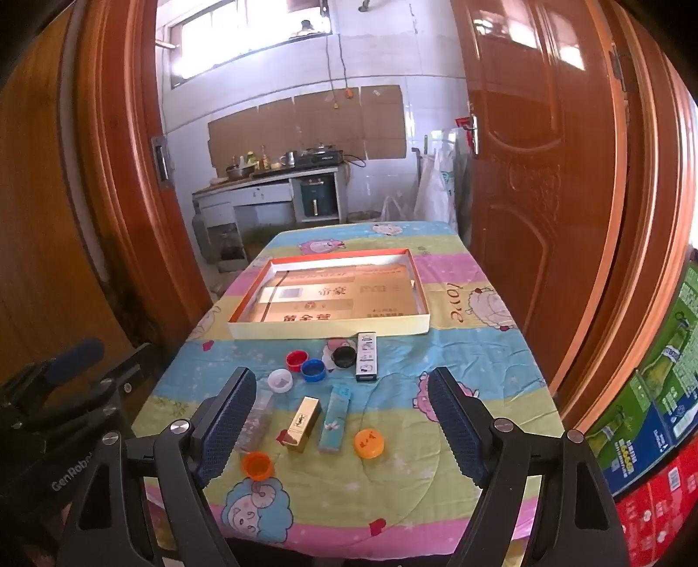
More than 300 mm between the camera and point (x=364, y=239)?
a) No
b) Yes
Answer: b)
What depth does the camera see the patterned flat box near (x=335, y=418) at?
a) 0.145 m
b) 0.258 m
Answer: b)
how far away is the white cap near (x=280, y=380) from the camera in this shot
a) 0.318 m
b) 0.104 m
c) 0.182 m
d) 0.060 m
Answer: a)
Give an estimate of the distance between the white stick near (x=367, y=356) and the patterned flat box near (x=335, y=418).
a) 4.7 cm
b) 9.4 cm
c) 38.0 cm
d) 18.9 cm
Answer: b)
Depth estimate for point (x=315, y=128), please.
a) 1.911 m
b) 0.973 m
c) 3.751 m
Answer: a)
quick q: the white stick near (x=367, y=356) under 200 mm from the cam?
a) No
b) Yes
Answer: a)
